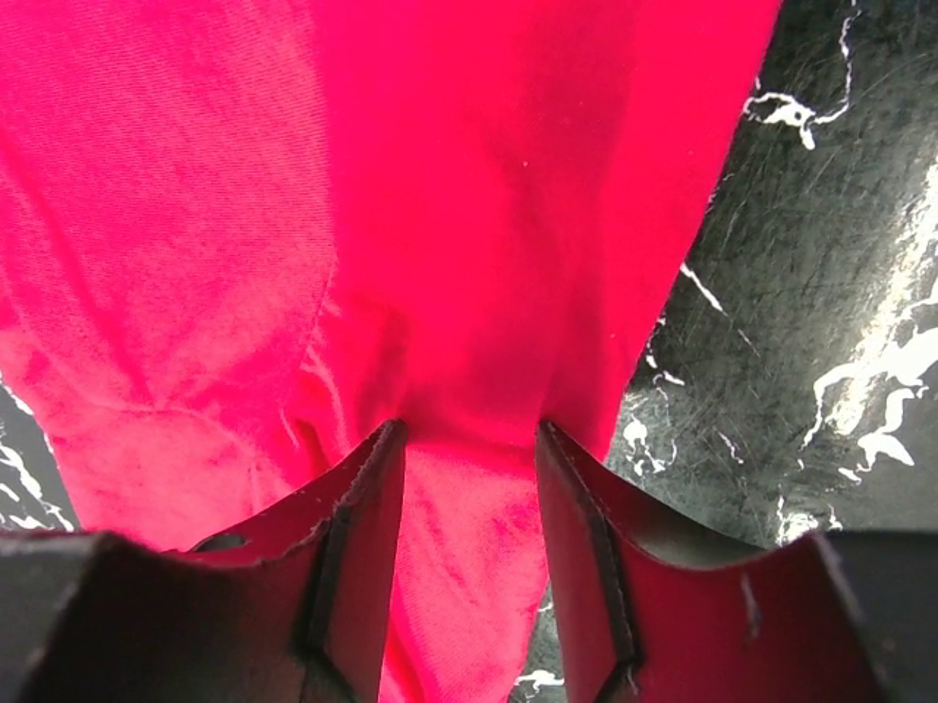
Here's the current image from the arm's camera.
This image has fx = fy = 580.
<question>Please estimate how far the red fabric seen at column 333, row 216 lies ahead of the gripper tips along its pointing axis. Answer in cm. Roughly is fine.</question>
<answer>about 3 cm</answer>
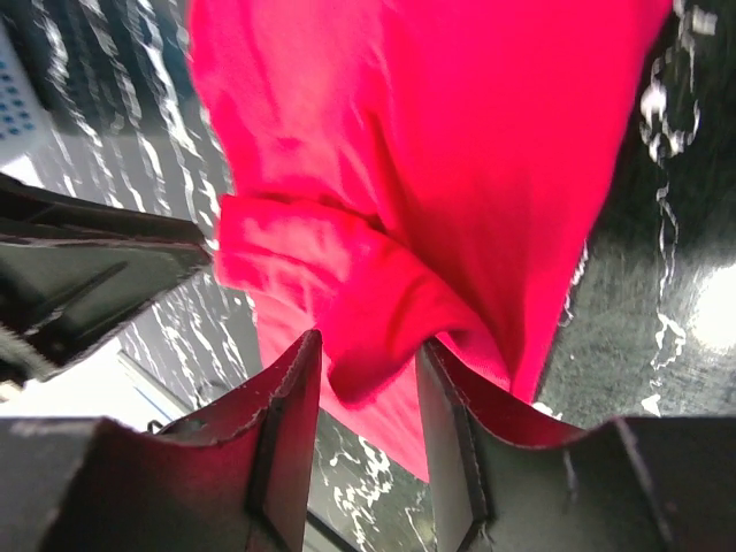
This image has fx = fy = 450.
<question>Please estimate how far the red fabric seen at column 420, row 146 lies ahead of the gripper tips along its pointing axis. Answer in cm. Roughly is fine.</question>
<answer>about 6 cm</answer>
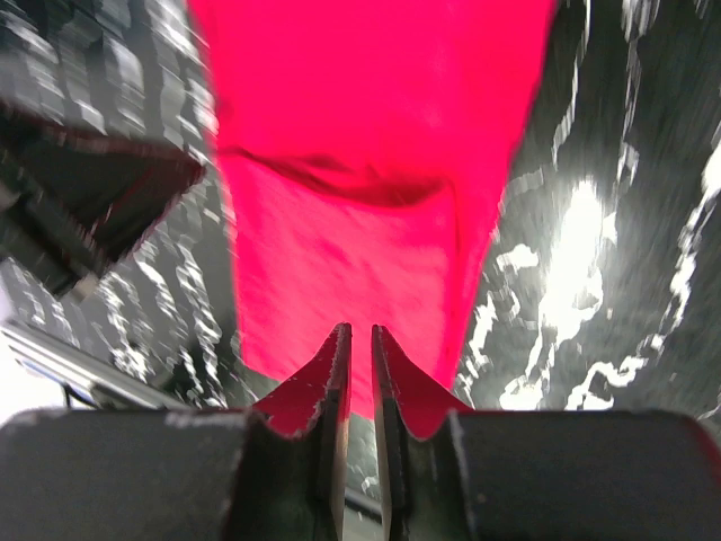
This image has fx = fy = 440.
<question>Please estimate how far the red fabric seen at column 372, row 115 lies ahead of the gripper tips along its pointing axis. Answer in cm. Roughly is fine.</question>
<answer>about 13 cm</answer>
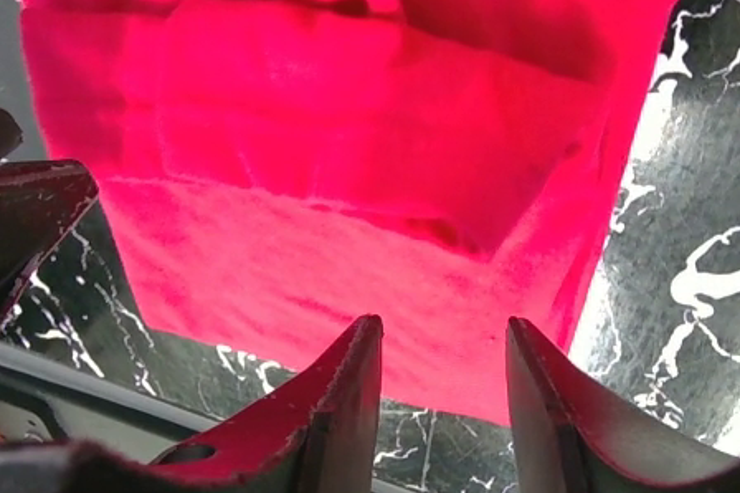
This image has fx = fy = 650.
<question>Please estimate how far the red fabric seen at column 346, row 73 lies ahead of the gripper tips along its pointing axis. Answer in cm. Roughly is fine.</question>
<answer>about 5 cm</answer>
